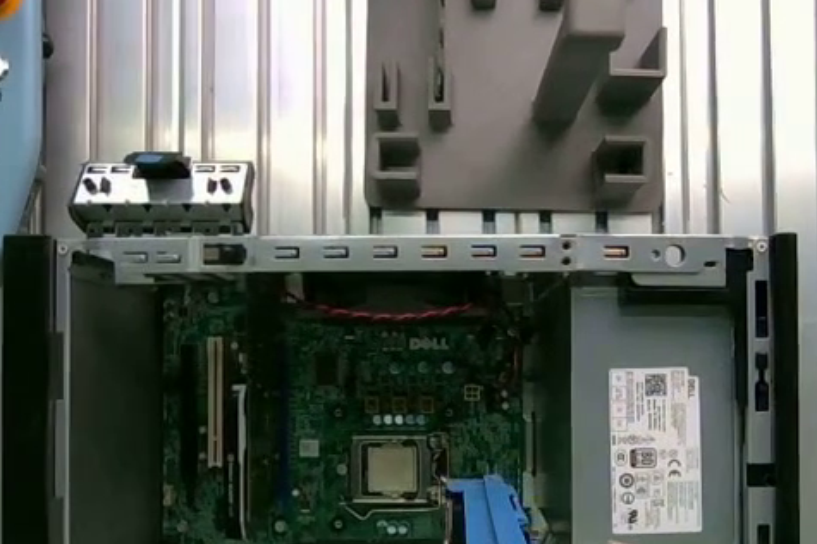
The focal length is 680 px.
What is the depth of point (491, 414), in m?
0.458
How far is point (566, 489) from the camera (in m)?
0.334
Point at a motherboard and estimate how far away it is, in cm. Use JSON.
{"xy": [324, 422], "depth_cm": 45.7}
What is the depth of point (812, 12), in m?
0.484
